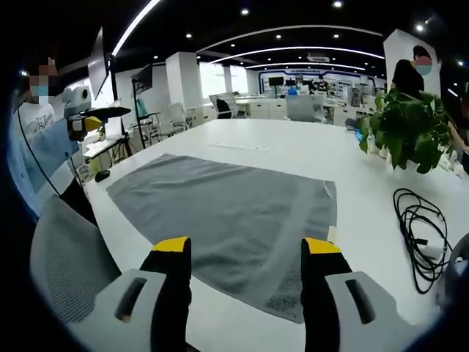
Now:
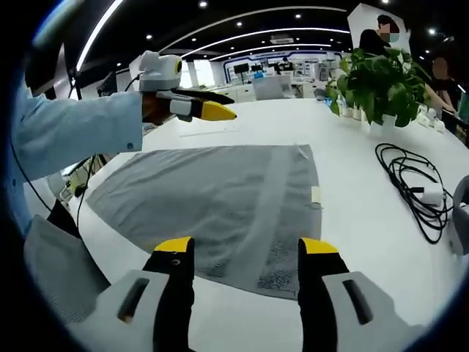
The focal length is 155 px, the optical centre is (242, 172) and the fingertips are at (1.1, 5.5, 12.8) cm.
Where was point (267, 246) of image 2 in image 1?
[282, 274]
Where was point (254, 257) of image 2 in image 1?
[269, 282]
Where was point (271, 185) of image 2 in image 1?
[293, 218]
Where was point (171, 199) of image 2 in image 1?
[198, 212]
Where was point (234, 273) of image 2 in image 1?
[249, 293]
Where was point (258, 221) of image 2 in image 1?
[277, 251]
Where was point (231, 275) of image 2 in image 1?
[246, 293]
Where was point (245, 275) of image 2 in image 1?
[258, 295]
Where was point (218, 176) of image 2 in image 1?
[245, 199]
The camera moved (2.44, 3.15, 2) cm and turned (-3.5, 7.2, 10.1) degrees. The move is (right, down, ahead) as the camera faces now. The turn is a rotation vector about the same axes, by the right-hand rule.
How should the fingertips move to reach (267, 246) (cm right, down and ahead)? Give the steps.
Match in image 1: (282, 274)
Lens distortion: too large to triangulate
Depth ≈ 17.5 cm
Right of the camera ≈ 3.2 cm
Down from the camera ≈ 9.2 cm
Offset = (right, down, depth) - fingertips = (3.2, 9.2, 17.5) - (1.1, 5.5, 12.8) = (2.1, 3.7, 4.7) cm
If I closed now, would that point be between the fingertips? no
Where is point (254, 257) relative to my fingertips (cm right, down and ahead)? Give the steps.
Match in image 1: (269, 282)
Lens distortion: too large to triangulate
Depth ≈ 16.5 cm
Right of the camera ≈ 1.5 cm
Down from the camera ≈ 10.3 cm
Offset = (right, down, depth) - fingertips = (1.5, 10.3, 16.5) - (1.1, 5.5, 12.8) = (0.4, 4.8, 3.7) cm
If I closed now, would that point be between the fingertips? no
